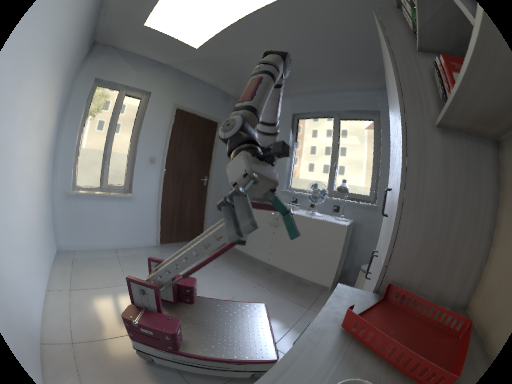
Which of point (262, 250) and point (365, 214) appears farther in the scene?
point (262, 250)

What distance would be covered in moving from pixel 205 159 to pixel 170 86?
1271mm

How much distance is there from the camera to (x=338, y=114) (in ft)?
7.070

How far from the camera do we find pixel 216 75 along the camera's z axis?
217.9 centimetres

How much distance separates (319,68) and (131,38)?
233.5 cm

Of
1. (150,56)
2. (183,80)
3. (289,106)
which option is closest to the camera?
(150,56)

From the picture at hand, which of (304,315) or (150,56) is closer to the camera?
(304,315)

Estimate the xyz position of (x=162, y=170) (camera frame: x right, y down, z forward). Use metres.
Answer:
(-1.265, -0.291, 2.140)

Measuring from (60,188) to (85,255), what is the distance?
82.8 centimetres

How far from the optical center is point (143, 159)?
1.916 meters

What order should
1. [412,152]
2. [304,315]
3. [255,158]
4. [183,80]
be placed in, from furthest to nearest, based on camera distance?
1. [183,80]
2. [304,315]
3. [412,152]
4. [255,158]

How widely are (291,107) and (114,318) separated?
3311mm

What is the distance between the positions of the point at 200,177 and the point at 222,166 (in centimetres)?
47.3

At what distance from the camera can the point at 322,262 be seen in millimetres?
1684

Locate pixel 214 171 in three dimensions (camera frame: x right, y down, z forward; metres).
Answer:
(-0.688, -0.340, 2.848)

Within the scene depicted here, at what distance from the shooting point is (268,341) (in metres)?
0.718

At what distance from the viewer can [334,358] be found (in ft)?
0.715

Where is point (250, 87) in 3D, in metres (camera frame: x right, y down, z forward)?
(-0.014, -0.263, 0.389)

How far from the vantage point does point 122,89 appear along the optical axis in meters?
1.525

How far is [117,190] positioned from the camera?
175.6 cm

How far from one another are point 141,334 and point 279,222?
1784mm

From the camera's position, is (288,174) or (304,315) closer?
(304,315)

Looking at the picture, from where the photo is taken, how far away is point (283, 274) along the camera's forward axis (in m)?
2.022
